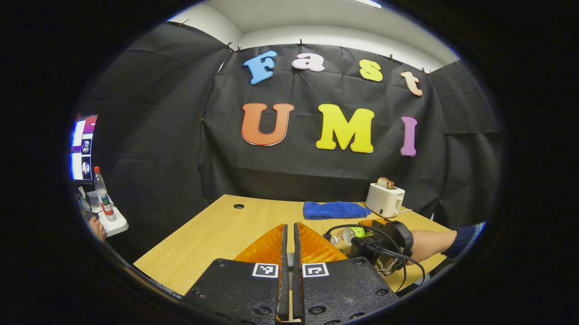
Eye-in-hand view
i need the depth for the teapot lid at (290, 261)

It's roughly 77mm from the lens.

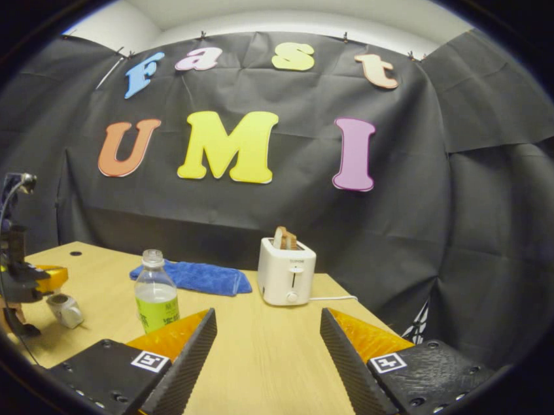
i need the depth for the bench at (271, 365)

It's roughly 259mm from the lens.

